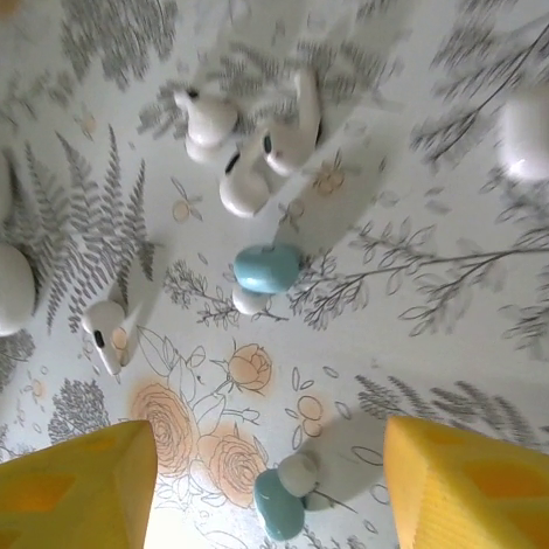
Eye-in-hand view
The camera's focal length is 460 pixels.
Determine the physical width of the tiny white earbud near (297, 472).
Approximately 1.3 cm.
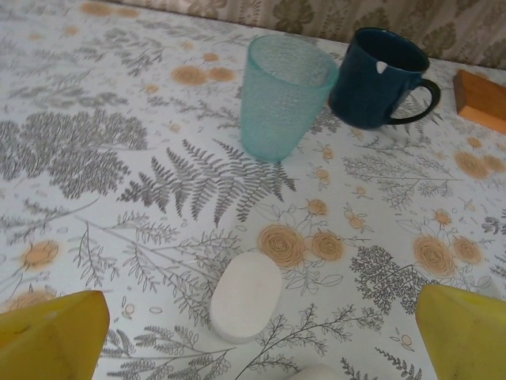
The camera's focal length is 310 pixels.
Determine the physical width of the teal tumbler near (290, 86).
Approximately 6.7 cm.
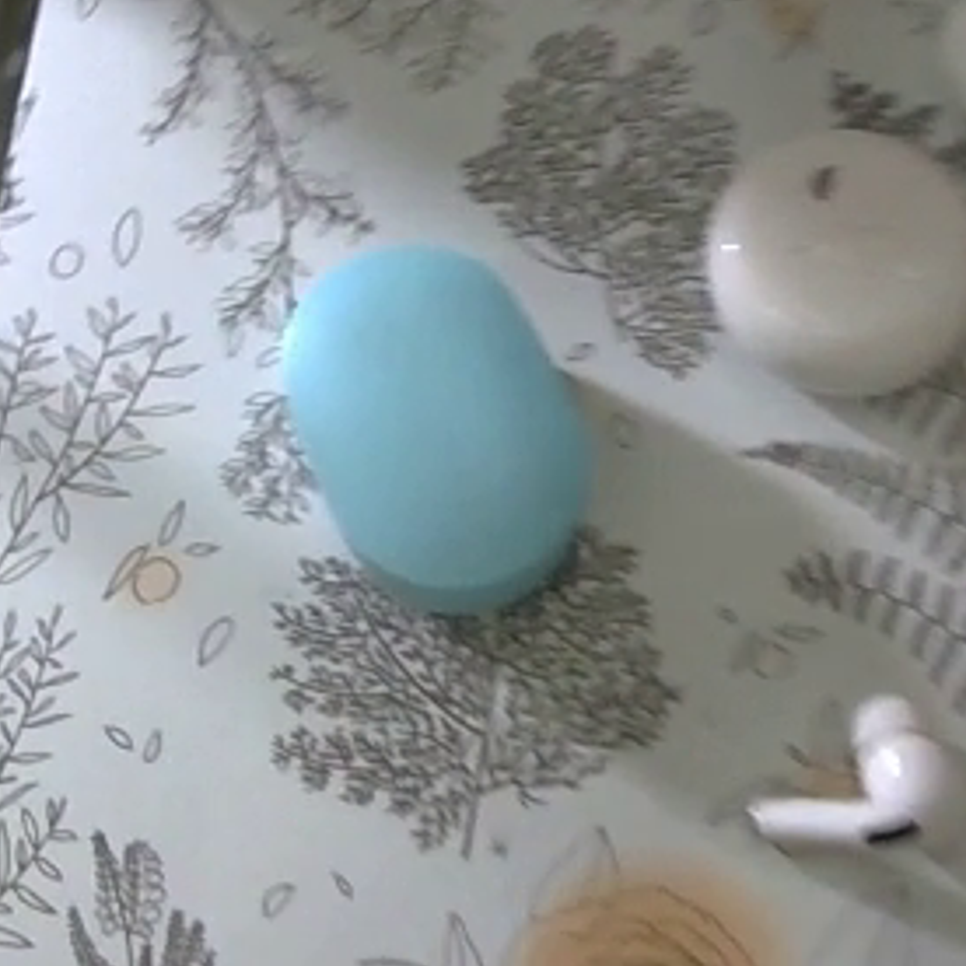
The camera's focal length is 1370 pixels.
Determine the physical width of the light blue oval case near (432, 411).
Approximately 4.1 cm.
